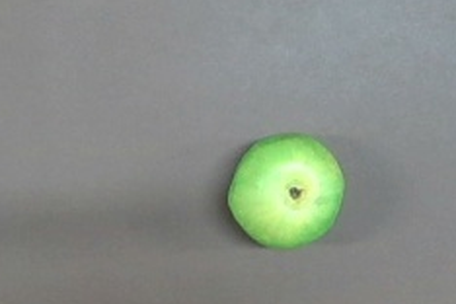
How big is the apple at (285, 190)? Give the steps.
Actual size ≈ 7.7 cm
Edge pixels: (228, 190), (343, 190)
Size in pixels = 343 - 228 = 115 px
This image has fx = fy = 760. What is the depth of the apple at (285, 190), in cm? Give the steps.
Distance = focal length * actual size / size in pixels = 760 * 7.7 / 115 = 50.9 cm
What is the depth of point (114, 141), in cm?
54.9
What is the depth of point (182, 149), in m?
0.548
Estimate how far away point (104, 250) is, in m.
0.565
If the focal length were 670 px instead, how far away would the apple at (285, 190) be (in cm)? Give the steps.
Distance = focal length * actual size / size in pixels = 670 * 7.7 / 115 = 44.9 cm
